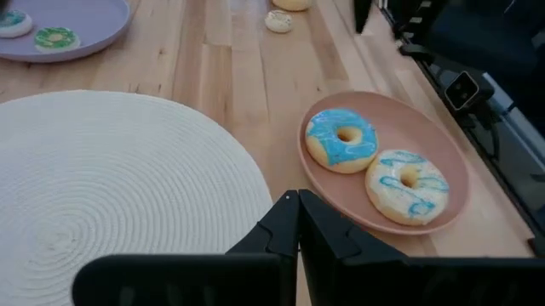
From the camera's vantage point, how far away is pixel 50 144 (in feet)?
0.905

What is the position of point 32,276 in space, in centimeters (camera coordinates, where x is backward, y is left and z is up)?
(-20.6, 18.2, -9.1)

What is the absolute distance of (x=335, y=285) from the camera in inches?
2.44

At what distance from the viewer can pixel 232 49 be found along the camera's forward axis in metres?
0.426

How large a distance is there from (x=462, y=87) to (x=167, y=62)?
0.419m

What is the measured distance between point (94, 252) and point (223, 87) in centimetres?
23.9

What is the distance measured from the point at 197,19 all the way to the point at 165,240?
1.257 feet

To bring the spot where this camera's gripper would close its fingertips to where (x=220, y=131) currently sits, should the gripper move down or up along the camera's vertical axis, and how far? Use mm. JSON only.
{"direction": "up", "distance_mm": 48}

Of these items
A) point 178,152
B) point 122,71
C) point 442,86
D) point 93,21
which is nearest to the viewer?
point 178,152

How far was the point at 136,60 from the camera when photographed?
1.236 ft

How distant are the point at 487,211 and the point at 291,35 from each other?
1.258 ft

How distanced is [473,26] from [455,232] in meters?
1.710

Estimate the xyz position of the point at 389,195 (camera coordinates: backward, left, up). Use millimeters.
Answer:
(-263, -110, -37)

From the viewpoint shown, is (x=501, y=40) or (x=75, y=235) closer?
(x=75, y=235)

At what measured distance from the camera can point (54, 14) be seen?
1.315 feet

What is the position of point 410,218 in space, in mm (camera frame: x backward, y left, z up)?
(-257, -128, -58)

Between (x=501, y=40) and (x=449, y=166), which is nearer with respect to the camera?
(x=449, y=166)

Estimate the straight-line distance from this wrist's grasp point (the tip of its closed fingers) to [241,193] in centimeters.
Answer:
17.1

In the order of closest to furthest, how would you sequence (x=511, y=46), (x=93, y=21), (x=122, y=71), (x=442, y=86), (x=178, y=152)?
(x=178, y=152)
(x=122, y=71)
(x=93, y=21)
(x=442, y=86)
(x=511, y=46)

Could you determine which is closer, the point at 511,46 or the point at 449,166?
the point at 449,166

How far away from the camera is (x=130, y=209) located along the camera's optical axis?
0.248 meters

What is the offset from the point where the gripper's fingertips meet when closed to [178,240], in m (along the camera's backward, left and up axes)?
(-0.128, 0.093, -0.054)

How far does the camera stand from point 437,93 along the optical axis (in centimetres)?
43.6

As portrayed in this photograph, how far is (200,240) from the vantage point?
0.241 metres

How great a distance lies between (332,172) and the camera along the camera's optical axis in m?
0.295

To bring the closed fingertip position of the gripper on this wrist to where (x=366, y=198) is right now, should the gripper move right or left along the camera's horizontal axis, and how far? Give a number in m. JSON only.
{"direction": "right", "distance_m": 0.085}

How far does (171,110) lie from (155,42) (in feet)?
0.490
